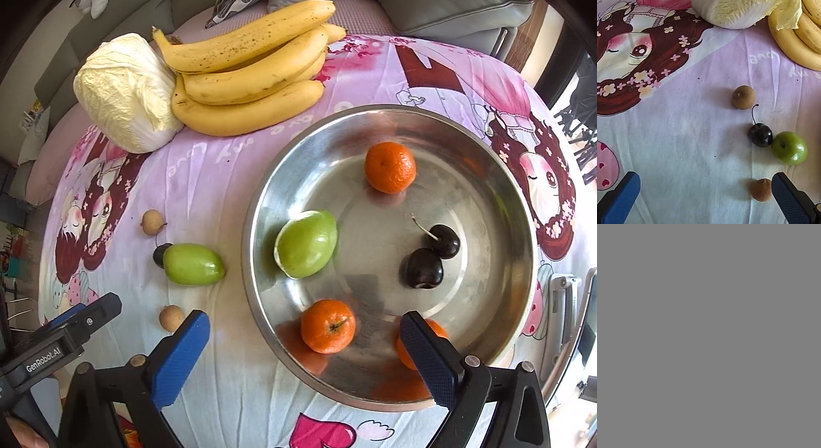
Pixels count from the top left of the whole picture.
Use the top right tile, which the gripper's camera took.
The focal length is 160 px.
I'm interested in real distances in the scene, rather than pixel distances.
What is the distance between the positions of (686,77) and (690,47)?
0.045 meters

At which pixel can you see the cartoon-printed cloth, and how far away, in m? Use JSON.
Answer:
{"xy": [679, 184], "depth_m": 0.150}

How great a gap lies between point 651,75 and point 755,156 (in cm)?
15.2

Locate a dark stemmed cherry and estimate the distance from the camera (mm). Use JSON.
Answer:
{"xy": [760, 134], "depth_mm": 164}

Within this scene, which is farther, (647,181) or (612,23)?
(612,23)

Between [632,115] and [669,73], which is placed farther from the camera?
[669,73]

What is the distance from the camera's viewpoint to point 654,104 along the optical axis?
0.561ft

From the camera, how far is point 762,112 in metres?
0.190

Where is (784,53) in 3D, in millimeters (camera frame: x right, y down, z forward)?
(119, -96, 229)

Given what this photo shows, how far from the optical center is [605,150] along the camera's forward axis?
14.6 centimetres

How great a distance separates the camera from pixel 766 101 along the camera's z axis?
7.69 inches

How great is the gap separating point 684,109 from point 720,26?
139mm

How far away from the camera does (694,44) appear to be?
7.98 inches

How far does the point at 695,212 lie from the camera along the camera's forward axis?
5.65 inches

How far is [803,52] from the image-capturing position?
0.694ft

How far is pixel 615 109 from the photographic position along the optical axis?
162 millimetres

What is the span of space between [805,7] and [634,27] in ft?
0.798

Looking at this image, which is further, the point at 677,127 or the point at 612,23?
the point at 612,23

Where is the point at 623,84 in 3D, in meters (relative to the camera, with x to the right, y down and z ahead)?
(-0.100, -0.034, 0.173)
